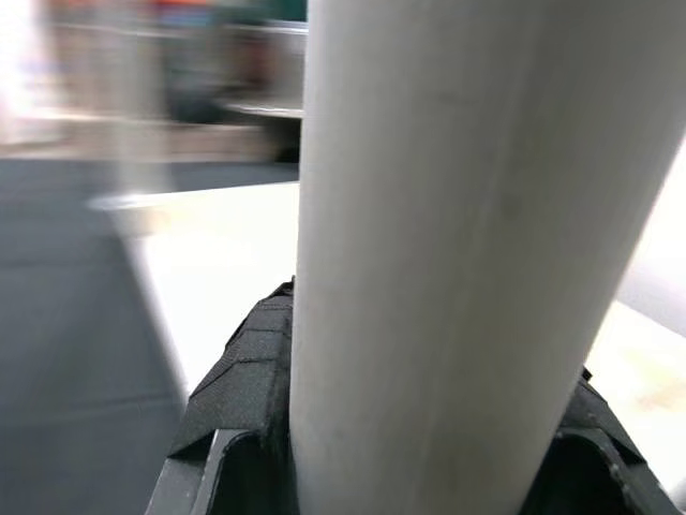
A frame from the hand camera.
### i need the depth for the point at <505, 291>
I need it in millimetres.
Around 52 millimeters.

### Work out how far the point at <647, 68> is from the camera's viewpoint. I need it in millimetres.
Around 44 millimeters.

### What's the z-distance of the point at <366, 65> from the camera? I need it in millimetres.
Around 48 millimeters.

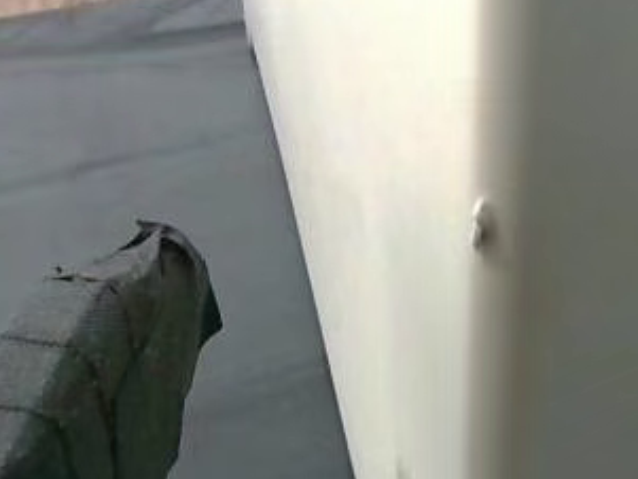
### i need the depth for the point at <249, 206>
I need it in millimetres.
Around 367 millimeters.

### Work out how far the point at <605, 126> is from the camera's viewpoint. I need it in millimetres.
Around 60 millimeters.

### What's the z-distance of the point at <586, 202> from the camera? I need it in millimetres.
Around 63 millimeters.

